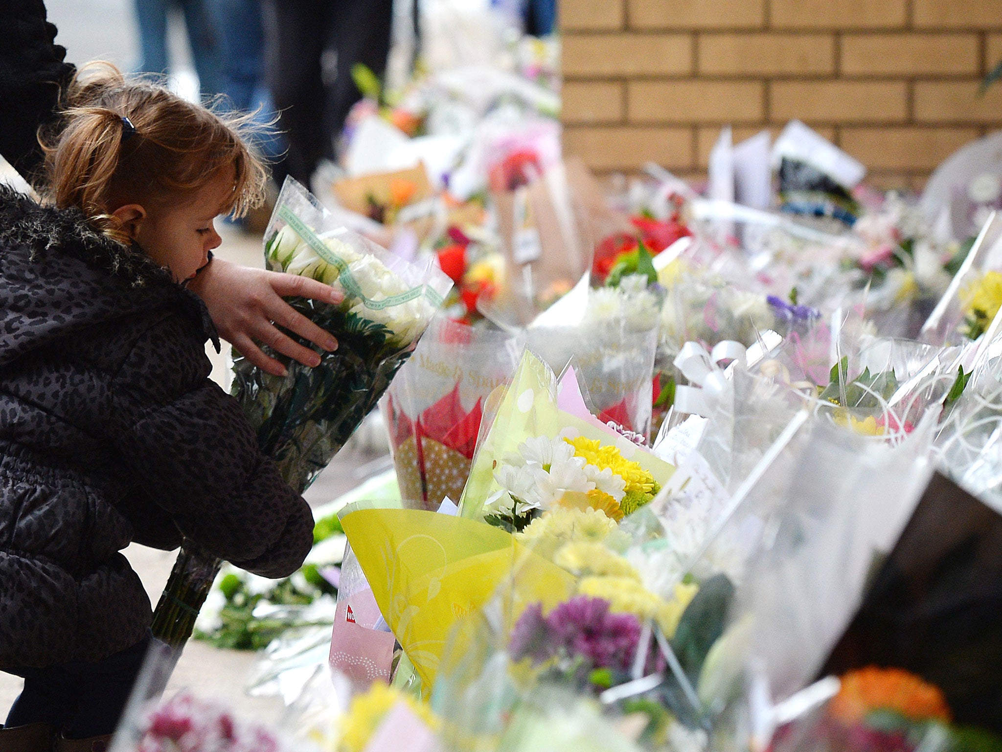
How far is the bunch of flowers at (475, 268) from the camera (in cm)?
903.4
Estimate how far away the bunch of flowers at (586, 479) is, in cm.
520.9
